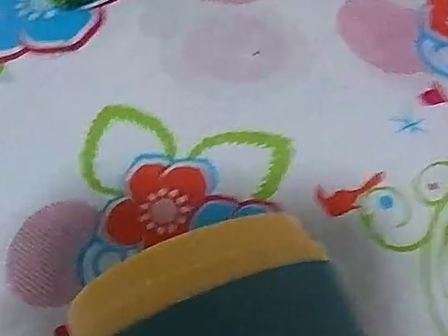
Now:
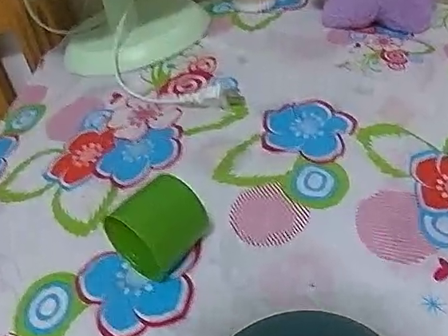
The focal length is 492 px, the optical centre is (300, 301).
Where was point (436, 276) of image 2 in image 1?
[423, 97]
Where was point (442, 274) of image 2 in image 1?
[430, 98]
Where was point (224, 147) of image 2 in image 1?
out of view
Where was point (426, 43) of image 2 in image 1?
out of view
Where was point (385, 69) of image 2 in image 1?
out of view
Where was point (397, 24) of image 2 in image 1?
out of view
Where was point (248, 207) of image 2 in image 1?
out of view
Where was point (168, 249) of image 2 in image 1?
out of view
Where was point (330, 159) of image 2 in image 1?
out of view
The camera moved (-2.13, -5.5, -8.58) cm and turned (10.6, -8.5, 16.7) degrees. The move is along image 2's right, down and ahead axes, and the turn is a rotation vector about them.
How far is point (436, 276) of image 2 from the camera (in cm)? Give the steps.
Same point in image 1: (423, 97)
Lens distortion: too large to triangulate
Estimated depth ≈ 29.7 cm
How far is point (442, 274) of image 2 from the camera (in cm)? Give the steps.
Same point in image 1: (430, 98)
Lens distortion: too large to triangulate
Estimated depth ≈ 29.7 cm
